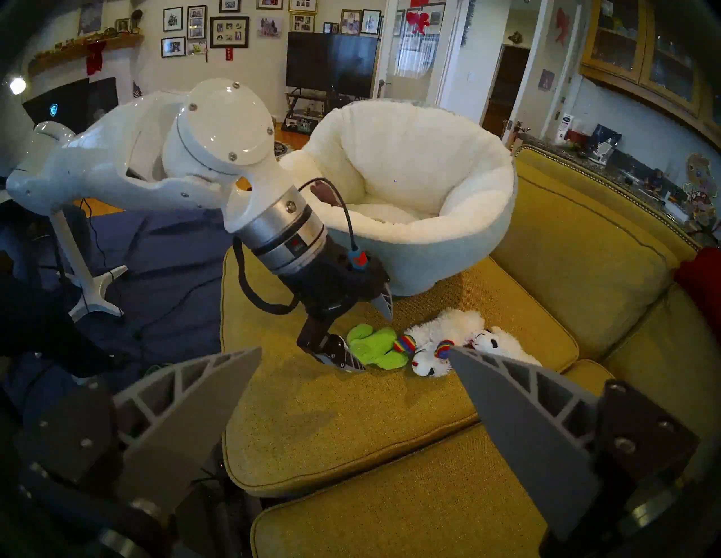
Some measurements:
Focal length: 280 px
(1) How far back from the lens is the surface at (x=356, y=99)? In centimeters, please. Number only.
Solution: 382.4
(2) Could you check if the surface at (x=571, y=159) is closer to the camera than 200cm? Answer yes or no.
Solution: Yes
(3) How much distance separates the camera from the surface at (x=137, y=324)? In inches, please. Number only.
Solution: 45.9
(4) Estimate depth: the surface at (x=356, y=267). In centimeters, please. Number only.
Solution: 25.3
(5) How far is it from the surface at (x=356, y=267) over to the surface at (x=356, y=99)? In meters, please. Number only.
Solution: 4.420
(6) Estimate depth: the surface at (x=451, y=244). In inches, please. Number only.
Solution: 15.5
